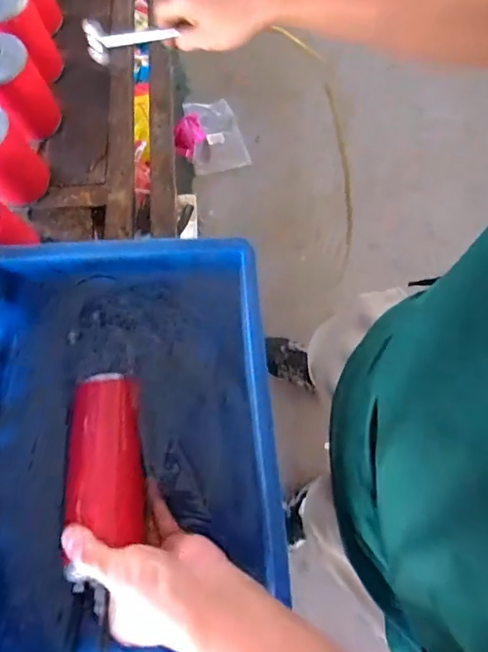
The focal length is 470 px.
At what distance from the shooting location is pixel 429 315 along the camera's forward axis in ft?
1.307

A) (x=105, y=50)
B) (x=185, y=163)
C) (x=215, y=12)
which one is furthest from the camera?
(x=185, y=163)

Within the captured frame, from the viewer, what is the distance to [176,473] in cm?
54.1

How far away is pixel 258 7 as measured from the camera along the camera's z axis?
0.394 m

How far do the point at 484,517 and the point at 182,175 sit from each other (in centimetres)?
126.2

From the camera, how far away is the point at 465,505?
13.54 inches

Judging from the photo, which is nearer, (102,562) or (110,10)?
(102,562)

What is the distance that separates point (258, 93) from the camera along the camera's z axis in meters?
1.376

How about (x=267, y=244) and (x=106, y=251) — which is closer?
(x=106, y=251)

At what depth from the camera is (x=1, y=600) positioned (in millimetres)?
515

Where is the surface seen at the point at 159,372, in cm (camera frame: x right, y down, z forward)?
(-9.6, 3.3, 54.4)

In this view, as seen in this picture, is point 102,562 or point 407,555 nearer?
point 407,555

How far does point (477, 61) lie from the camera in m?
0.392

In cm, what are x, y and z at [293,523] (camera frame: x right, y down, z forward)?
(9.5, 38.5, 128.3)

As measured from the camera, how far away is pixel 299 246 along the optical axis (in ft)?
4.651

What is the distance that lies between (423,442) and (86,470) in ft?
1.151

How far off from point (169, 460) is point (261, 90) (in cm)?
122.4

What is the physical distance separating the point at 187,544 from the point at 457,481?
246 mm

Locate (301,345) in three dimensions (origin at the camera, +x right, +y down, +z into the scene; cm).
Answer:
(14.5, 0.7, 138.6)

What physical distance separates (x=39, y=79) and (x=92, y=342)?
36.7cm

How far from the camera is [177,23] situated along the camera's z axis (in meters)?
0.445

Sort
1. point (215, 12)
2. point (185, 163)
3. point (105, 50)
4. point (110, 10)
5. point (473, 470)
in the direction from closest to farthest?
point (473, 470)
point (215, 12)
point (105, 50)
point (110, 10)
point (185, 163)

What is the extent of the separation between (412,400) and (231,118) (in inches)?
50.99
